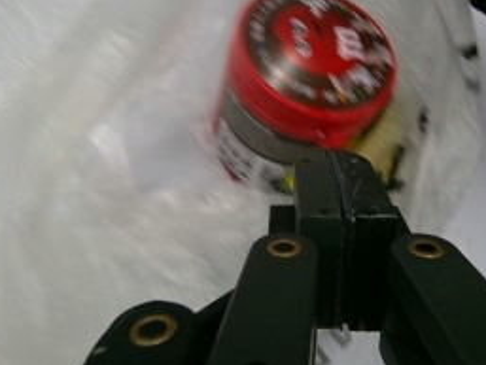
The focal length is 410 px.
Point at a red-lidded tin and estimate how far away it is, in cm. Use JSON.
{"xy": [311, 72], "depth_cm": 14.4}
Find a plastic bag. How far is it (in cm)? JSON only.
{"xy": [70, 214], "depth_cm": 17.5}
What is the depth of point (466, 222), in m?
0.229
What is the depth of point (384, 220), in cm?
8.1
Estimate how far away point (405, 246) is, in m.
0.074
